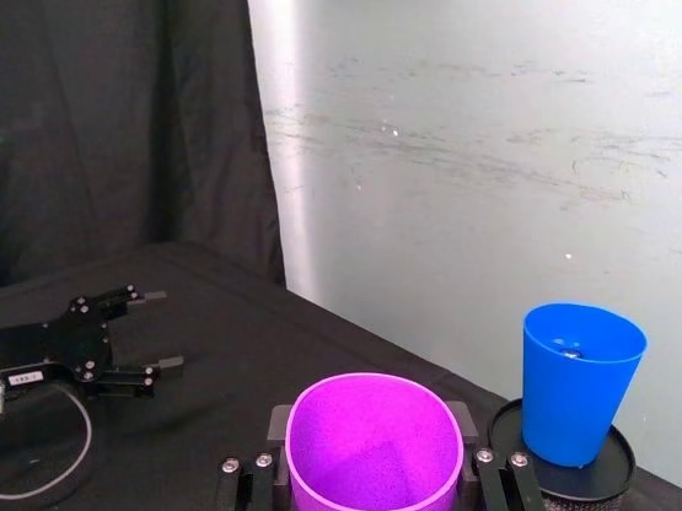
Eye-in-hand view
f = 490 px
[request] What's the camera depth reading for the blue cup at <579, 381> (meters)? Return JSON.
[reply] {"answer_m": 0.252}
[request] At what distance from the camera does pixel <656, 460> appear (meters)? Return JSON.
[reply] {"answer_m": 0.696}
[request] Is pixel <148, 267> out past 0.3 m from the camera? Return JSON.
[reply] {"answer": true}
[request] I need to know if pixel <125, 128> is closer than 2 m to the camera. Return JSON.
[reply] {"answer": true}
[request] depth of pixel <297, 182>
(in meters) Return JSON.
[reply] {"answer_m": 1.075}
